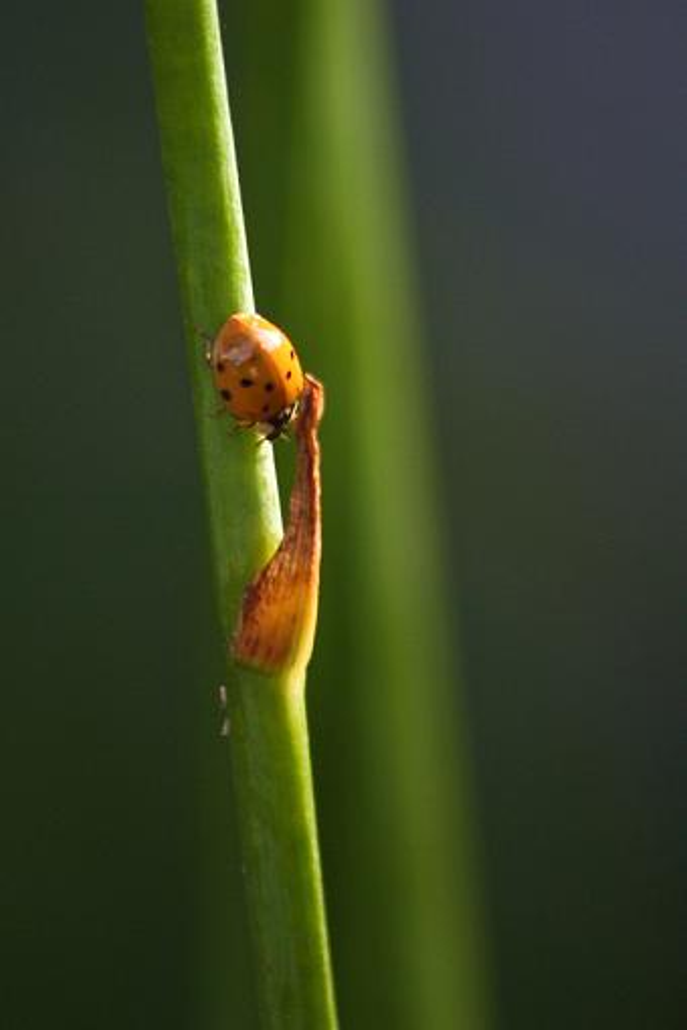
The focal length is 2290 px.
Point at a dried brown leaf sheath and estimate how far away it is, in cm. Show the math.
Location: (289, 564)
Endpoints: (269, 671), (322, 386)
Size in the image = √((322 − 269)² + (671 − 386)²) = 290 px
True size ≈ 1.4 cm
Depth = focal length × true size ÷ size in the image = 2290 × 1.4 ÷ 290 = 11.1 cm
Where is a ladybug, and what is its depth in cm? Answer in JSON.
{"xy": [257, 372], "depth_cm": 13.6}
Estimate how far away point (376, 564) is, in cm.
15.0
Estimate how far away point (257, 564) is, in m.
0.110
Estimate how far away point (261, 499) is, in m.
0.109
